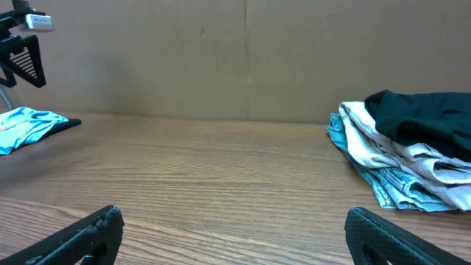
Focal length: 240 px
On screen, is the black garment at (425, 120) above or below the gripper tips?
above
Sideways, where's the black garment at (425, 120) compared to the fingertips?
right 25 centimeters
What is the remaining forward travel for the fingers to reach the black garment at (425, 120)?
about 21 centimeters
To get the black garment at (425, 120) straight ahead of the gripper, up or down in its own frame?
down
